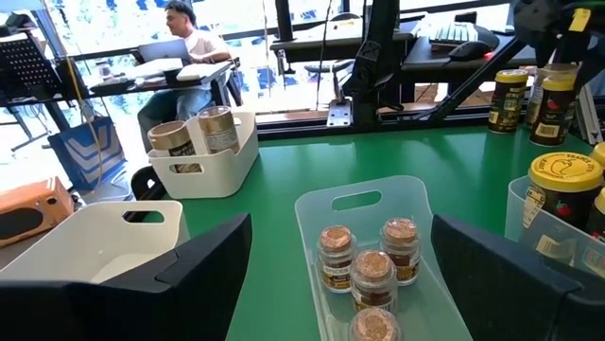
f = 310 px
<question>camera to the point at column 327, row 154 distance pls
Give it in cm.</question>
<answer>59 cm</answer>
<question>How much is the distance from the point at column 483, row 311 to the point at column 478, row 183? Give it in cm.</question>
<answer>43 cm</answer>
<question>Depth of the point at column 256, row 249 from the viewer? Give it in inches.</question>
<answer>15 in</answer>
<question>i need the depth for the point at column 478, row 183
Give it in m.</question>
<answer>0.45 m</answer>
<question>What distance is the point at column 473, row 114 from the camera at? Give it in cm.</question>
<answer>64 cm</answer>
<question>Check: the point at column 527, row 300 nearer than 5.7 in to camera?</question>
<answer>yep</answer>
